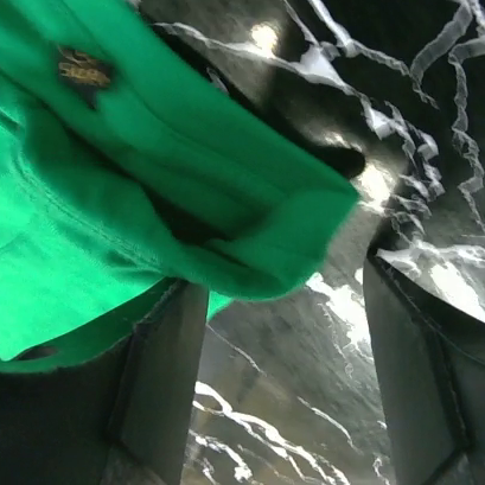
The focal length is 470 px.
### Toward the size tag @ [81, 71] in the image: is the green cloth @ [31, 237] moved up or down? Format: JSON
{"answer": "up"}

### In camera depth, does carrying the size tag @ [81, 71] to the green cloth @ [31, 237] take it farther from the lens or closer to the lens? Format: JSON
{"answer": "farther"}

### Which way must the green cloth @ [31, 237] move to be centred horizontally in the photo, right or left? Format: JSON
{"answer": "right"}

